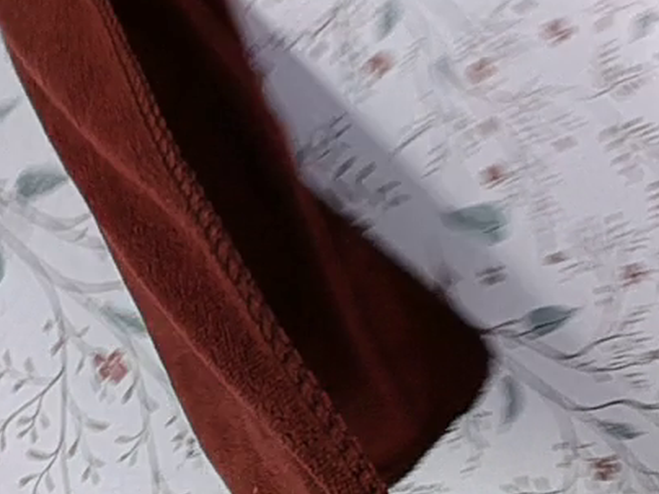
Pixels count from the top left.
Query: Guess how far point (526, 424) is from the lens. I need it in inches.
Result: 10 inches.
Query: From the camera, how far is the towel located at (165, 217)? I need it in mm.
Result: Looks like 144 millimetres.
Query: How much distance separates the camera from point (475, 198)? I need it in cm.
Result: That's 26 centimetres.
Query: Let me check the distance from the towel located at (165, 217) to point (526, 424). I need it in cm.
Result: It comes to 20 centimetres.
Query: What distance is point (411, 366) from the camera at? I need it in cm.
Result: Roughly 24 centimetres.
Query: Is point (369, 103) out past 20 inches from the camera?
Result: No.
